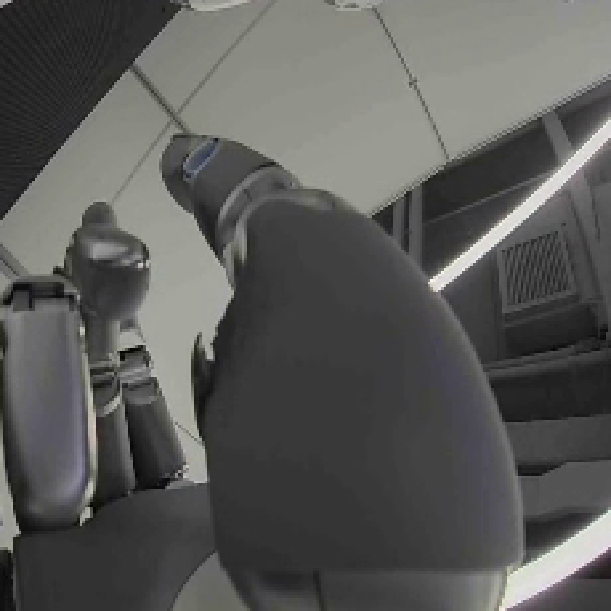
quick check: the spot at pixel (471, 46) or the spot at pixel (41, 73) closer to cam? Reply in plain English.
The spot at pixel (41, 73), it seems.
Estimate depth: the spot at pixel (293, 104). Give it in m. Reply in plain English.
The spot at pixel (293, 104) sits about 1.081m away.
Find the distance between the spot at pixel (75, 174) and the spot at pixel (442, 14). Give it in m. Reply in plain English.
~1.242m
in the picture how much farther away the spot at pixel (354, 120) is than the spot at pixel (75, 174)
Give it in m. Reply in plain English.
Roughly 0.270m farther from the camera.
